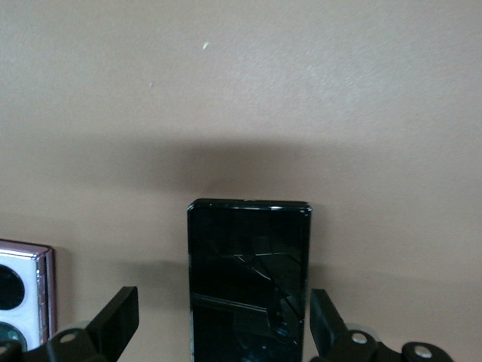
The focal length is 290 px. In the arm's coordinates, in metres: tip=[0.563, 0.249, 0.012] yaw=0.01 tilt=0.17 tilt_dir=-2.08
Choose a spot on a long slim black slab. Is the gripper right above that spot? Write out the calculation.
Long slim black slab: pixel (248, 280)
Going straight down, the gripper lands at: (226, 287)
Offset right in the picture ~ 0.013 m
Offset up in the picture ~ 0.005 m
Picture right, in the arm's axes = (cos(yaw), sin(yaw)) = (cos(0.01), sin(0.01)) = (1.000, 0.010)
Picture up, in the arm's axes = (-sin(yaw), cos(yaw)) = (-0.010, 1.000)
Move = offset right * picture right + offset up * picture up = 0.013 * (1.000, 0.010) + 0.005 * (-0.010, 1.000) = (0.013, 0.005) m
New position = tip + move = (0.563, 0.249) + (0.013, 0.005) = (0.576, 0.254) m
Distance to move = sqrt(0.013**2 + 0.005**2) = 0.014 m
Lined up (within 0.02 m)? 0.014 < 0.02, so yes
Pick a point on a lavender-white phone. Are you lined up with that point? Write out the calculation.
Lavender-white phone: pixel (22, 289)
Going straight down, the gripper lands at: (226, 287)
Offset right in the picture ~ -0.128 m
Offset up in the picture ~ -0.004 m
Picture right, in the arm's axes = (cos(yaw), sin(yaw)) = (cos(0.01), sin(0.01)) = (1.000, 0.010)
Picture up, in the arm's axes = (-sin(yaw), cos(yaw)) = (-0.010, 1.000)
Move = offset right * picture right + offset up * picture up = -0.128 * (1.000, 0.010) + (-0.004) * (-0.010, 1.000) = (-0.128, -0.005) m
New position = tip + move = (0.563, 0.249) + (-0.128, -0.005) = (0.435, 0.244) m
Distance to move = sqrt((-0.128)**2 + (-0.005)**2) = 0.128 m
Lined up (within 0.02 m)? 0.128 >= 0.02, so no
